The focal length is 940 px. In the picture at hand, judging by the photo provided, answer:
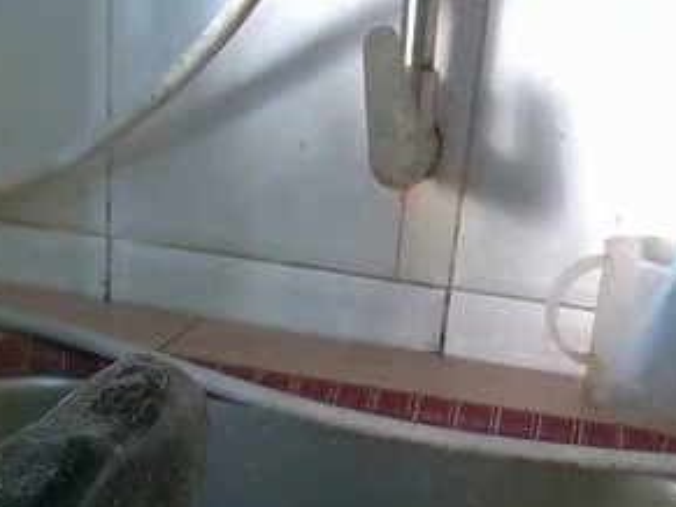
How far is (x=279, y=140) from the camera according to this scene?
49.4 cm

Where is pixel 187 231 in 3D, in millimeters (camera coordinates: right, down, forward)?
(-79, -11, 515)

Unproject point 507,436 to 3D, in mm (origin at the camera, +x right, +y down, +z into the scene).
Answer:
(77, 82, 411)

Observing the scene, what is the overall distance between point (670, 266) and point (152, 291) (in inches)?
10.82

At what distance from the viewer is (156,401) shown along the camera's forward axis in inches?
3.50

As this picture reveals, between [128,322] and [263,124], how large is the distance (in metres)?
0.12

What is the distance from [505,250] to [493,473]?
124 millimetres

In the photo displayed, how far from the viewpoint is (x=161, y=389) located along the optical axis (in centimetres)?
9.1

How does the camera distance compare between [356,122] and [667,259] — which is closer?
[667,259]

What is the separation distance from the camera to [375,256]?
0.50 metres

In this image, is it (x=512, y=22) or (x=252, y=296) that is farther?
(x=252, y=296)

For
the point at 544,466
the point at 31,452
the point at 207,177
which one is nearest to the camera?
the point at 31,452

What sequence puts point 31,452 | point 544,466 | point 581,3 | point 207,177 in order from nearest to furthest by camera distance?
point 31,452, point 544,466, point 581,3, point 207,177

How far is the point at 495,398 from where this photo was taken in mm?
445

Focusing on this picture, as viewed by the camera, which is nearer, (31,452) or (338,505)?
(31,452)

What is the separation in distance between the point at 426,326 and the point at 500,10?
163mm

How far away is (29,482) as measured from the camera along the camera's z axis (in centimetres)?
6.9

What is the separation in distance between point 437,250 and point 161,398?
1.329 ft

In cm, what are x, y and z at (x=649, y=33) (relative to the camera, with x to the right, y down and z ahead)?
(14.8, -10.4, 44.6)

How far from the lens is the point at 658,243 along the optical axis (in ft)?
1.46

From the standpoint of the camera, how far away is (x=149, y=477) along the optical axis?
3.23 inches

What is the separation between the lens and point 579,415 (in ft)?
1.40

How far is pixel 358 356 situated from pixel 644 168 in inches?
6.76
